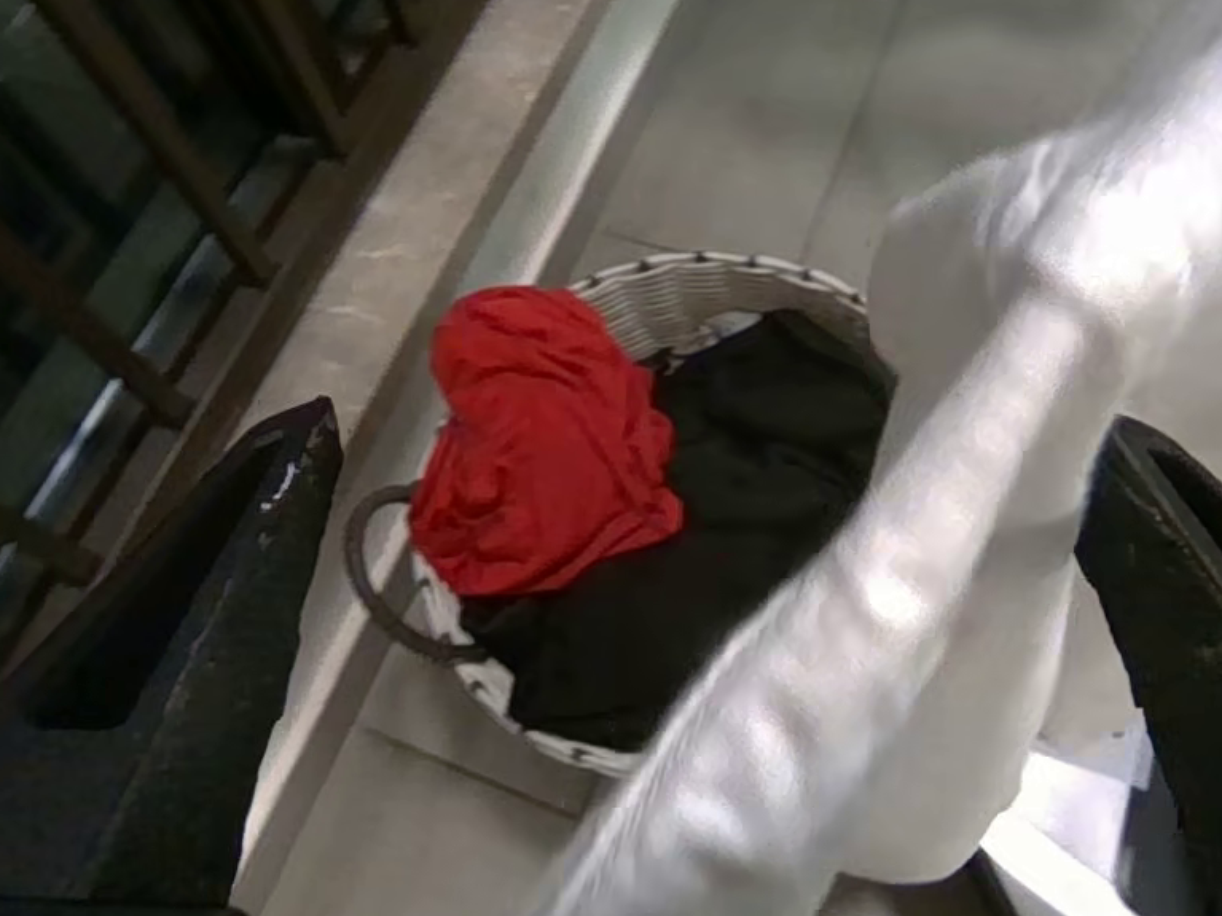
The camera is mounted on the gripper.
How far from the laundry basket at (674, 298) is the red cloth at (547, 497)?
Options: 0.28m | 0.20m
0.20m
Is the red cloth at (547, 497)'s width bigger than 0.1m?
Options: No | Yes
Yes
